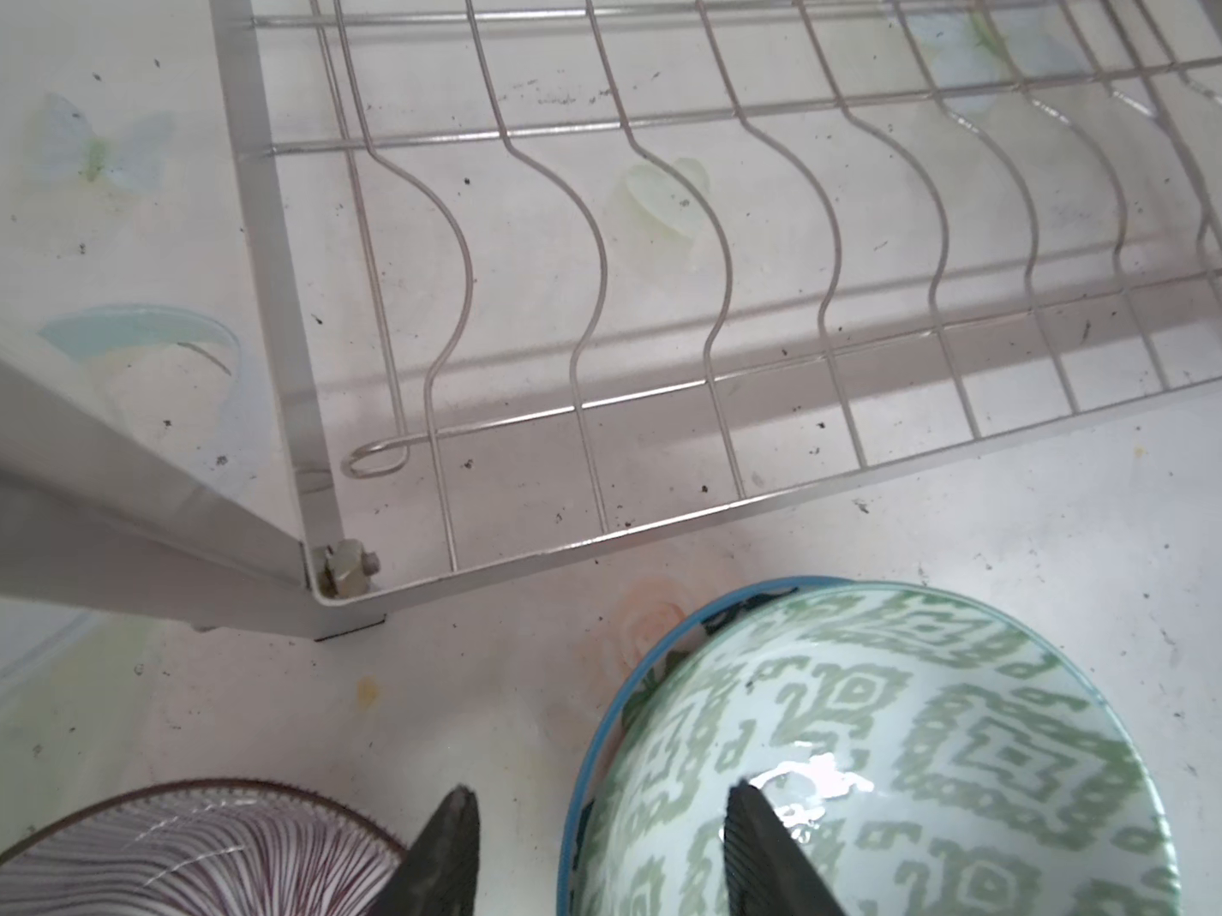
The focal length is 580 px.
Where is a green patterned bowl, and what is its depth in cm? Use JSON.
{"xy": [937, 755], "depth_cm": 14.9}
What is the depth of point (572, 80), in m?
0.222
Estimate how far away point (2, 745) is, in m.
0.151
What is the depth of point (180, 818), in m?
0.114
